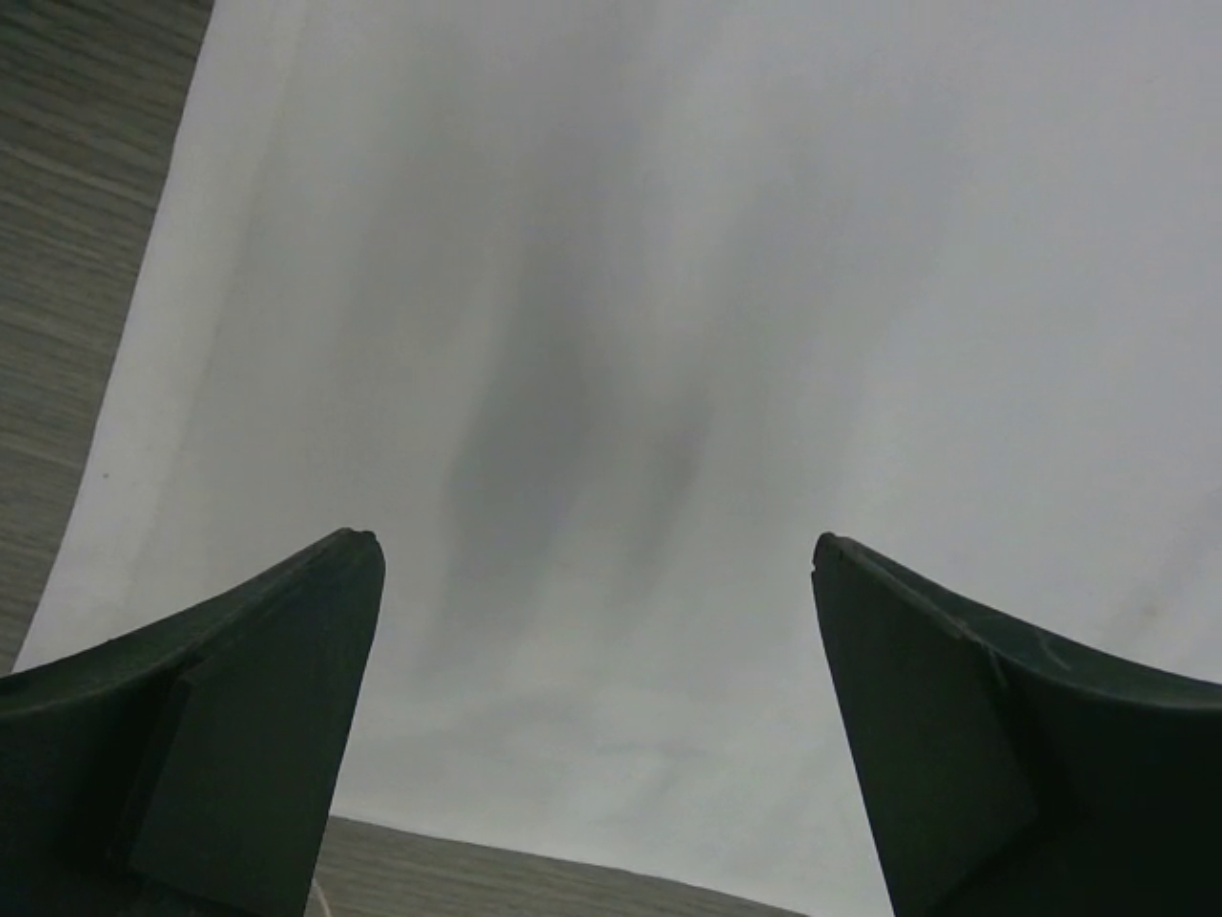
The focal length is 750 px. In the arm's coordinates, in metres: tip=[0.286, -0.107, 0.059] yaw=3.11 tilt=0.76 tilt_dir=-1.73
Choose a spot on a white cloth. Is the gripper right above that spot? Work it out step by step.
White cloth: pixel (596, 300)
Spot straight below the gripper: (574, 511)
Gap right in the picture ≈ 0.005 m
Gap up in the picture ≈ 0.054 m
Picture right, in the arm's axes = (cos(yaw), sin(yaw)) = (cos(3.11), sin(3.11)) = (-1.000, 0.032)
Picture up, in the arm's axes = (-sin(yaw), cos(yaw)) = (-0.032, -1.000)
Move = gap right × picture right + gap up × picture up = 0.005 × (-1.000, 0.032) + 0.054 × (-0.032, -1.000) = (-0.007, -0.054) m
Target = tip + move = (0.286, -0.107) + (-0.007, -0.054) = (0.279, -0.161) m
Length of the move = √((-0.007)² + (-0.054)²) = 0.054 m
Lined up (within 0.02 m)? 0.054 ≥ 0.02, so no
